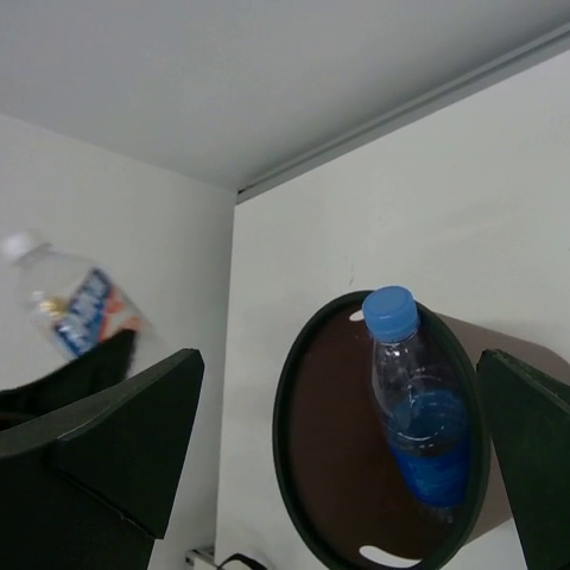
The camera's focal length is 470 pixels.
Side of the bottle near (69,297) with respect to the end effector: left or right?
It's left for the bottle near (69,297).

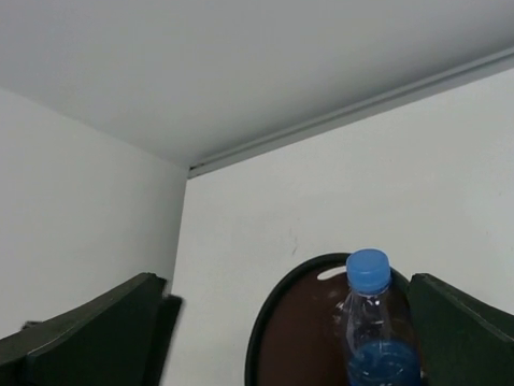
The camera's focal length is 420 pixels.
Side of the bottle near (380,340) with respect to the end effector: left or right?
It's right for the bottle near (380,340).

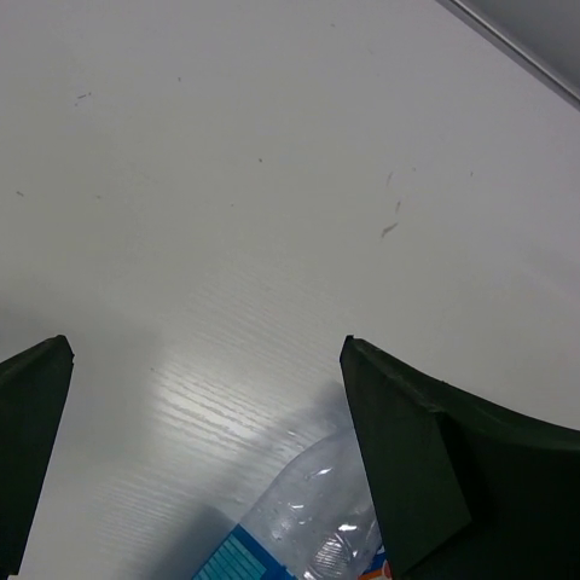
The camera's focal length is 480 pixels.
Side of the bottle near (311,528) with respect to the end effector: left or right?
It's right for the bottle near (311,528).

